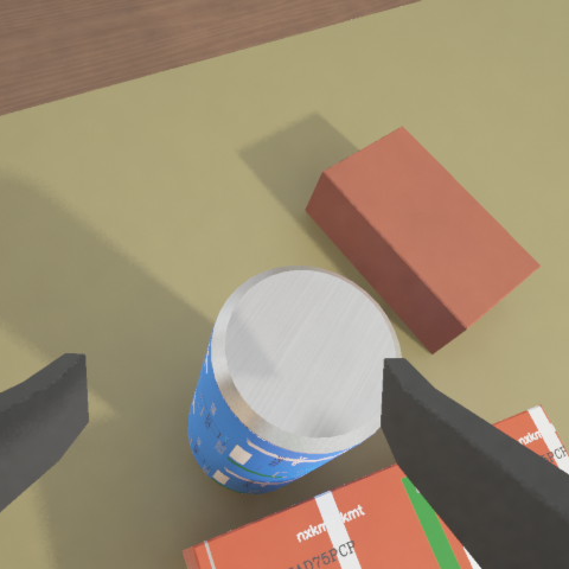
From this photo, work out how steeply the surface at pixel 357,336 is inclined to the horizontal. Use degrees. 0
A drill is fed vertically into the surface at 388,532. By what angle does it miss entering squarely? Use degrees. 0
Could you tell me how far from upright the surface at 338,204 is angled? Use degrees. 0
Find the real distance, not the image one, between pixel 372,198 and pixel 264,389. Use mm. 178
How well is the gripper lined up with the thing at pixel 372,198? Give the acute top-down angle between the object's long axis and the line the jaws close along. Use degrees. 50
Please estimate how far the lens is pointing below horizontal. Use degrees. 61
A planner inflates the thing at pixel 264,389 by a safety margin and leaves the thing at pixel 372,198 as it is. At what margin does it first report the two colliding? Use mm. 80
